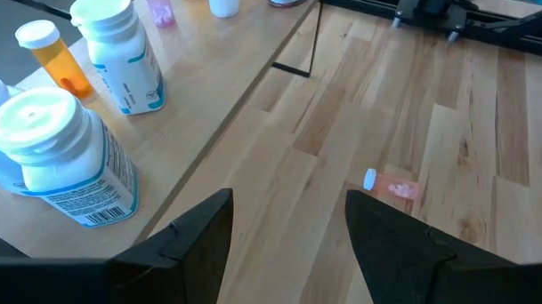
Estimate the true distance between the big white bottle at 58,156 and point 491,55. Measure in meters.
0.660 m
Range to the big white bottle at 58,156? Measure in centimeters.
13.9 cm
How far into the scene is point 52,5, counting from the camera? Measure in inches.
78.8 in
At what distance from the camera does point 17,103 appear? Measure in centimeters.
14.3 cm
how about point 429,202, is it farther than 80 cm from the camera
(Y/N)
N
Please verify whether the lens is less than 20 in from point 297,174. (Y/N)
Y
